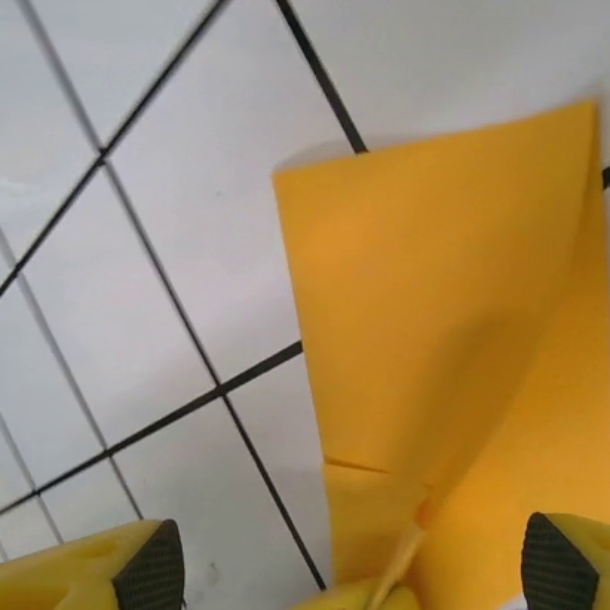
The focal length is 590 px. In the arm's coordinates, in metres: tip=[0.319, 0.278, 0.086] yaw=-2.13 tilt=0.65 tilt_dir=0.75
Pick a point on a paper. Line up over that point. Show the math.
Paper: pixel (459, 310)
Going straight down, the gripper lands at: (521, 390)
Error right in the picture ≈ -0.018 m
Error up in the picture ≈ 0.019 m
Picture right, in the arm's axes = (cos(yaw), sin(yaw)) = (cos(-2.13), sin(-2.13)) = (-0.531, -0.848)
Picture up, in the arm's axes = (-sin(yaw), cos(yaw)) = (0.848, -0.531)
Move = error right · picture right + error up · picture up = -0.018 · (-0.531, -0.848) + 0.019 · (0.848, -0.531) = (0.026, 0.005) m
New position = tip + move = (0.319, 0.278) + (0.026, 0.005) = (0.345, 0.283) m
Length of the move = √(0.026² + 0.005²) = 0.026 m
Lined up already (within 0.02 m)? 0.026 ≥ 0.02, so no
